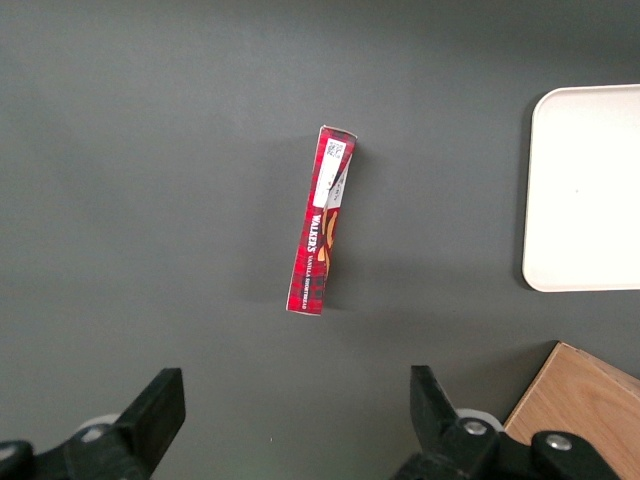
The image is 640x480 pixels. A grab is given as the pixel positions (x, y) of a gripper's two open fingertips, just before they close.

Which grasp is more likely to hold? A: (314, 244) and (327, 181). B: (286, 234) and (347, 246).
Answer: B

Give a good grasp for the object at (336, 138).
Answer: [[295, 219], [343, 229]]

